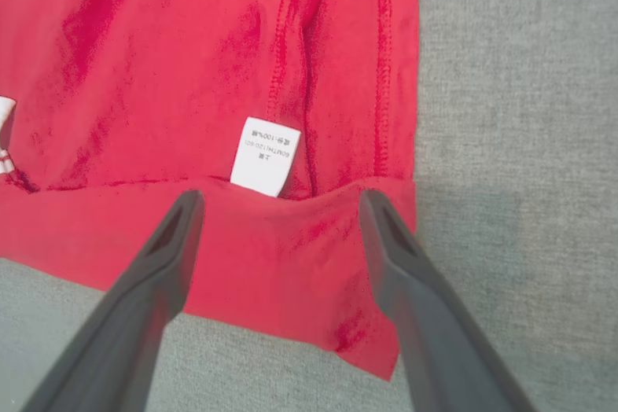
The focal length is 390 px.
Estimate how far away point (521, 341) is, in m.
0.139
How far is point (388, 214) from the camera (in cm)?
9.8
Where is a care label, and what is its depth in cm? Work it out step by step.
Location: (264, 156)
Opposite edges: (254, 190), (274, 123)
Size in the image = sqrt((274 - 254)^2 + (190 - 123)^2) = 70 px
Real size: about 3.1 cm
Distance = focal length * real size / size in the image = 390 * 3.1 / 70 = 17.3 cm
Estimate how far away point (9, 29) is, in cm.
29.8
